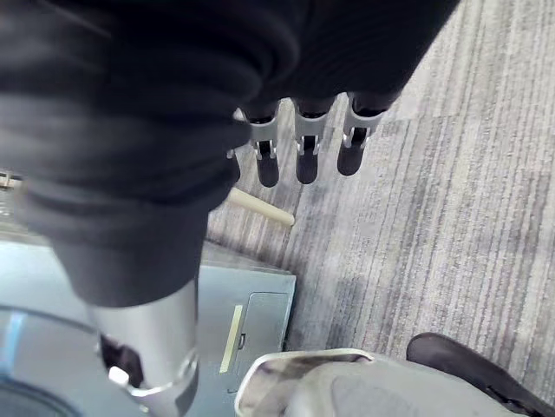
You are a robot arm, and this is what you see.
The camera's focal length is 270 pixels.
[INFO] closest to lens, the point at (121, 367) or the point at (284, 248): The point at (121, 367).
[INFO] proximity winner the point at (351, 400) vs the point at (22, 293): The point at (351, 400).
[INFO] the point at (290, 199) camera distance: 552 millimeters.
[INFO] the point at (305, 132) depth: 160 millimeters.
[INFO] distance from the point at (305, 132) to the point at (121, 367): 140 millimeters.
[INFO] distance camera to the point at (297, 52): 65 millimeters.
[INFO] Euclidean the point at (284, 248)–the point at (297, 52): 475 millimeters.
